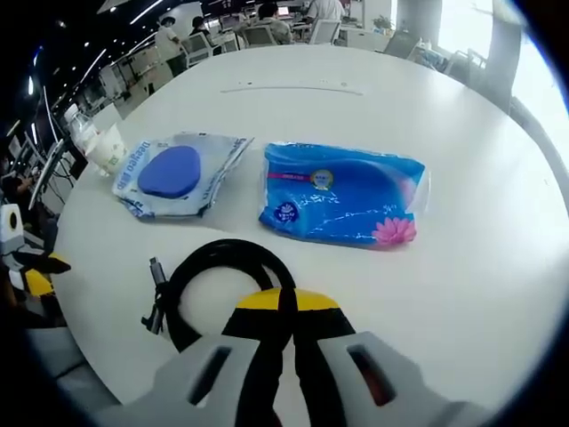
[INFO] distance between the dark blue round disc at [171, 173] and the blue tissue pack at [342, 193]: 188mm
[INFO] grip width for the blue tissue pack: 76mm
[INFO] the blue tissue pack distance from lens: 148mm
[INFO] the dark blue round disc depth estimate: 188mm
